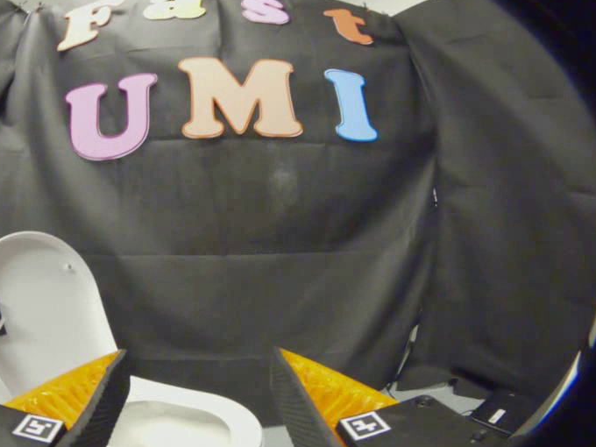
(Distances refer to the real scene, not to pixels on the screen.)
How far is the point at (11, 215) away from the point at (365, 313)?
117.2 cm
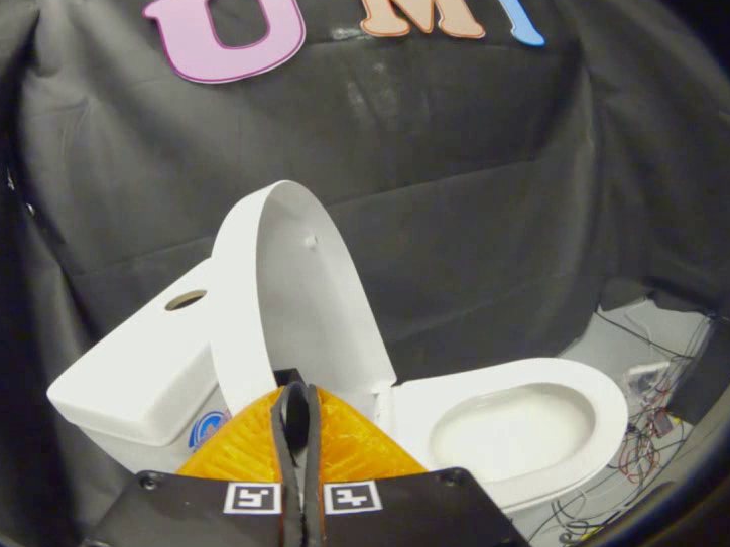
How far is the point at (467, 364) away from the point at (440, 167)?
59.1 cm
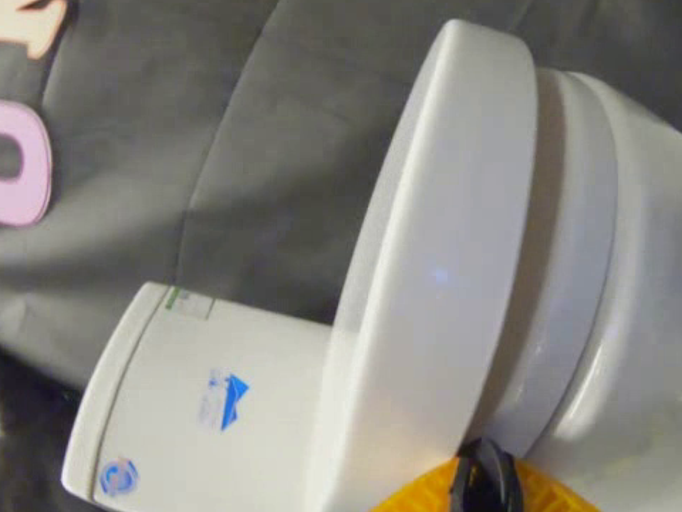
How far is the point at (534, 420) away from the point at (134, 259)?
78.3 cm
